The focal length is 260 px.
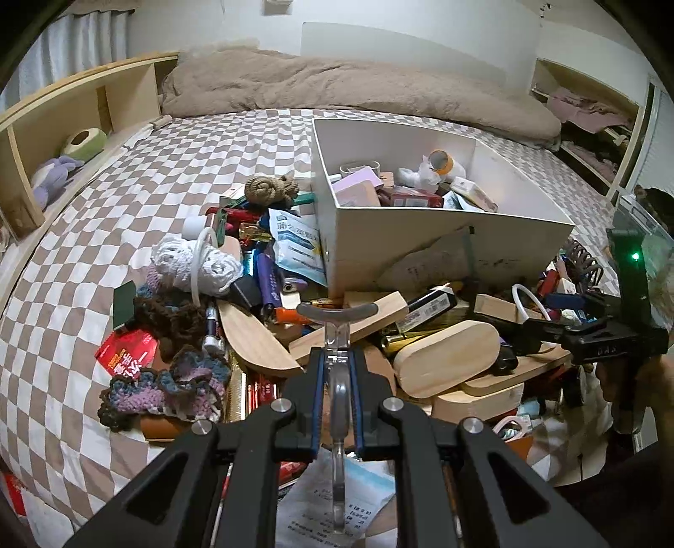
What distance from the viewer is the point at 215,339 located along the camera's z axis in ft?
0.626

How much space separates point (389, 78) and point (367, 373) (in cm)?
114.5

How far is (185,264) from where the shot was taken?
187mm

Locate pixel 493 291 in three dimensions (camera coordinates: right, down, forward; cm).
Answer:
(18.9, 0.3, 26.6)

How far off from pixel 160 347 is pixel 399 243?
21.8 centimetres

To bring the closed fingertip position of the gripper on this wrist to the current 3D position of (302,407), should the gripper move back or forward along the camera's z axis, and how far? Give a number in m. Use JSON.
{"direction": "back", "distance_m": 0.052}

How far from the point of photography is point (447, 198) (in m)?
0.361

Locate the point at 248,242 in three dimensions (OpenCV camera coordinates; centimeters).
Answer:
(-9.6, -5.2, 27.4)

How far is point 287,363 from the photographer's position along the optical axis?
0.179m

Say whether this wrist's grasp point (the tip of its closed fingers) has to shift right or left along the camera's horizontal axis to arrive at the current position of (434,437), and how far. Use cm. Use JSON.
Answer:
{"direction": "right", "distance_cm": 2.9}

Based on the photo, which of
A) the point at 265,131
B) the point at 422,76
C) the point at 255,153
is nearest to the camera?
the point at 255,153

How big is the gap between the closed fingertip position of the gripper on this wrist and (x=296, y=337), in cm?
8.1

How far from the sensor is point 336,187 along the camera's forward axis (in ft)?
1.181

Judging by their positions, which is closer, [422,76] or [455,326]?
[455,326]

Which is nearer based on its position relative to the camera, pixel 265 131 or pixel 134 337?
pixel 134 337

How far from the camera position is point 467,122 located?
851 mm

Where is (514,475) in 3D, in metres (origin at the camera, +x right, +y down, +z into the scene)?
(0.047, 0.049, 0.041)

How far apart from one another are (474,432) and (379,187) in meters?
0.312

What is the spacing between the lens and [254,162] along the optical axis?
1.519 ft

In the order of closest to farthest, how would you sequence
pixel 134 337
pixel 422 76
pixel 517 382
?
pixel 517 382
pixel 134 337
pixel 422 76

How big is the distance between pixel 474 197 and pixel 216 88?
0.924m

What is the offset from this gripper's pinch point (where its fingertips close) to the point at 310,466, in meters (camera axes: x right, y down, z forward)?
(-0.015, 0.080, 0.008)

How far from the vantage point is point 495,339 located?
0.556ft

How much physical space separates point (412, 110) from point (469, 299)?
954 mm

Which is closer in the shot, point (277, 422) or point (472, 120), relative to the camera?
point (277, 422)

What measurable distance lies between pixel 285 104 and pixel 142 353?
938 mm

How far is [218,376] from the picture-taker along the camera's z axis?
17.4cm
